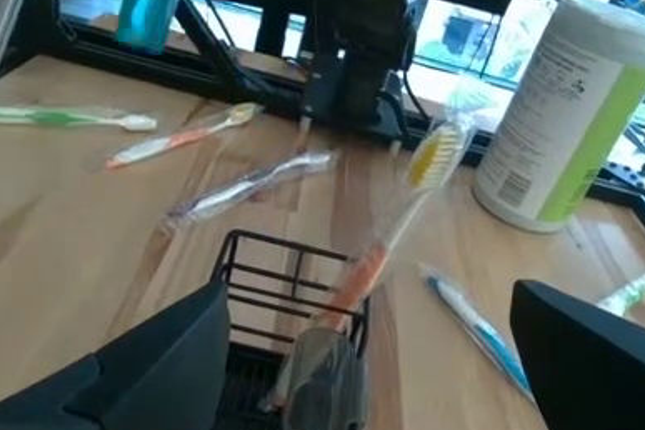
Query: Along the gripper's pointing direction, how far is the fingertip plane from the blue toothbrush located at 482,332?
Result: Looks like 243 mm.
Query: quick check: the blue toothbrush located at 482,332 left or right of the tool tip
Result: Right!
